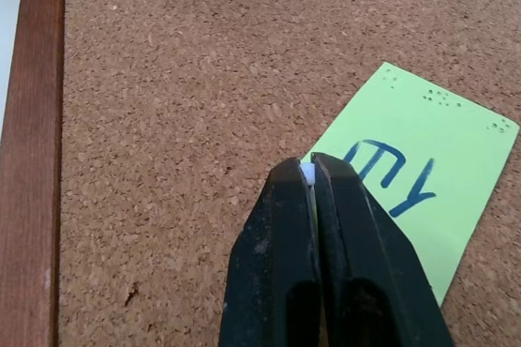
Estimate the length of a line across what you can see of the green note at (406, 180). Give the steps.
Actual size ~ 5.2 cm
Edge pixels: (319, 139), (480, 215)
Size in pixels = sqrt((480 - 319)**2 + (215 - 139)**2) = 178 px
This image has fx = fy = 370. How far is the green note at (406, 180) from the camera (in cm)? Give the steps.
Distance = focal length * actual size / size in pixels = 370 * 5.2 / 178 = 10.8 cm
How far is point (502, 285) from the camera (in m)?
0.094
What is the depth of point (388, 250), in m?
0.065
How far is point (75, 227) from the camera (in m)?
0.104
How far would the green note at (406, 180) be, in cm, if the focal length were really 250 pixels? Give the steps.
Distance = focal length * actual size / size in pixels = 250 * 5.2 / 178 = 7.3 cm
